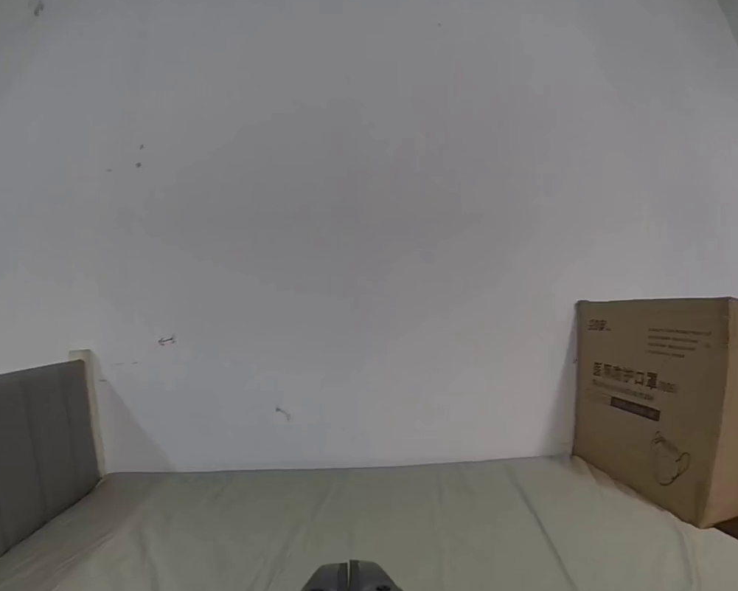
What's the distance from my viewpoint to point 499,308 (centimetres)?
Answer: About 122.7 cm.
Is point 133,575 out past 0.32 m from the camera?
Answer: yes
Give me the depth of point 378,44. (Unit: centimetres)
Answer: 124.9 cm or so.
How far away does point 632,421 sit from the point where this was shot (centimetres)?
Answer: The depth is 95.0 cm.
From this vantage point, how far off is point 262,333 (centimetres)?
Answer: Approximately 114.4 cm.
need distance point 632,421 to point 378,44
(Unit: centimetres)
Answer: Estimated: 134.5 cm.
